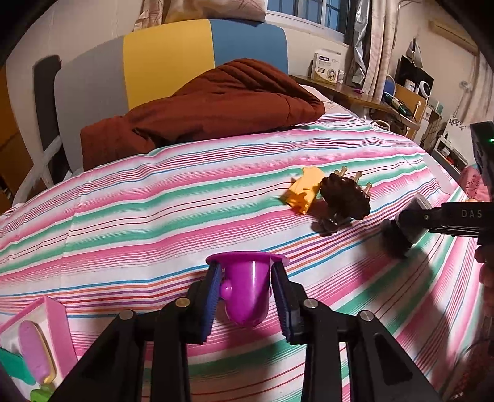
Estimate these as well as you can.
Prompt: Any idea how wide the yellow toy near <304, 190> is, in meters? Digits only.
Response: 0.032

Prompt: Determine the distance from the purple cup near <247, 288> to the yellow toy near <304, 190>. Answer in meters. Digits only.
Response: 0.133

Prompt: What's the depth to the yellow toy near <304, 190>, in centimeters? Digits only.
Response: 19.6

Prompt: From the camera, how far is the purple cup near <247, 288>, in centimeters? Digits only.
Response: 9.9

